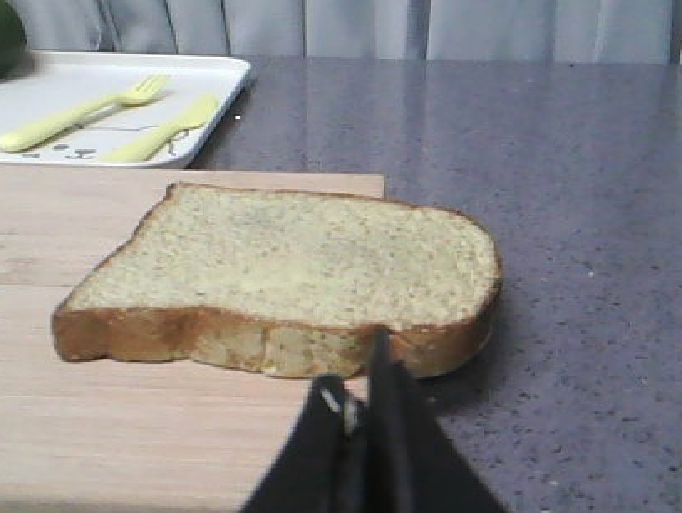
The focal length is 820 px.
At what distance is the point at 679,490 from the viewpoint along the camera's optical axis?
24.3 cm

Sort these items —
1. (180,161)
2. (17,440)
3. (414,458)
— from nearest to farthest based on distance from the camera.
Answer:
1. (414,458)
2. (17,440)
3. (180,161)

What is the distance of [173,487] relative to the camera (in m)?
0.22

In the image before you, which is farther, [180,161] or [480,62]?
[480,62]

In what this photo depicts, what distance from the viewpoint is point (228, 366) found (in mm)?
269

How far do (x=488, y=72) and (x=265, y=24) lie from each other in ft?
0.69

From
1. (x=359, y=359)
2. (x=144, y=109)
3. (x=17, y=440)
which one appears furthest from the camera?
(x=144, y=109)

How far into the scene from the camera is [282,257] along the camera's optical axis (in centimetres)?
30.2

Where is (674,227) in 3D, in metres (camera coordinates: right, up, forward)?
(0.166, 0.015, 0.412)

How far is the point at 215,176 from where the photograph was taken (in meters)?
0.42

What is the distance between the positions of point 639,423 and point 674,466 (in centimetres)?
2.1

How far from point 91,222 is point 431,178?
0.20 metres

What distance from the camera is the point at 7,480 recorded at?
0.730 feet

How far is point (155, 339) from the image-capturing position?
0.880ft

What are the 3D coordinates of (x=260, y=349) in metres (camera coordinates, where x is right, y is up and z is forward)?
(-0.025, -0.029, 0.264)

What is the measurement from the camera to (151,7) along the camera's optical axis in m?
0.75

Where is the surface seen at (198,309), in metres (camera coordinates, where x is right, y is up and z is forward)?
(-0.046, -0.017, 0.268)

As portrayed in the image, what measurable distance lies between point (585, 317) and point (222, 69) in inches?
16.72

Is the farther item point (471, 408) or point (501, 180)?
point (501, 180)

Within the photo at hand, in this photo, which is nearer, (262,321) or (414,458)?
(414,458)

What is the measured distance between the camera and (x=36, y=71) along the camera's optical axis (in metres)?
0.67

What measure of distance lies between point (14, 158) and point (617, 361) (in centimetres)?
35.8

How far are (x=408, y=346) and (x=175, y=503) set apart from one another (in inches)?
3.29
